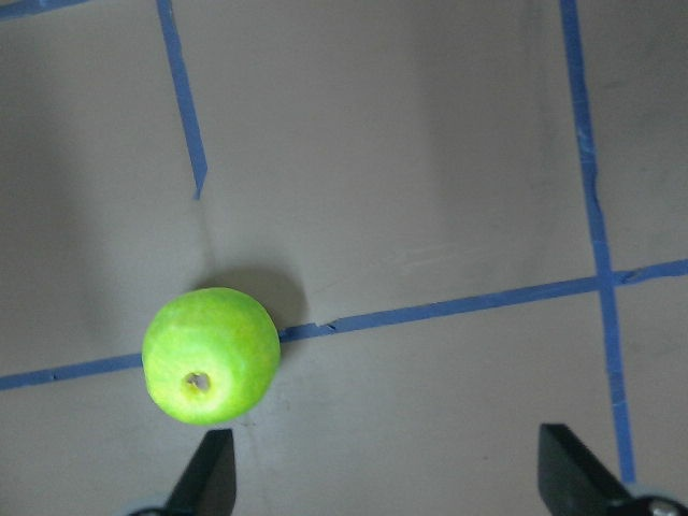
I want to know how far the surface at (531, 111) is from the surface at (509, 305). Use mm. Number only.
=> 123
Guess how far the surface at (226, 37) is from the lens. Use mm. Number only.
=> 309
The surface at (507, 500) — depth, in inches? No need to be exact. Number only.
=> 14
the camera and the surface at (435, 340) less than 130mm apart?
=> No.
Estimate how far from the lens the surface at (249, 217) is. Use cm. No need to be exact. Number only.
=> 33
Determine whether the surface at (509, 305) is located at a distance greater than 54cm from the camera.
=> No.
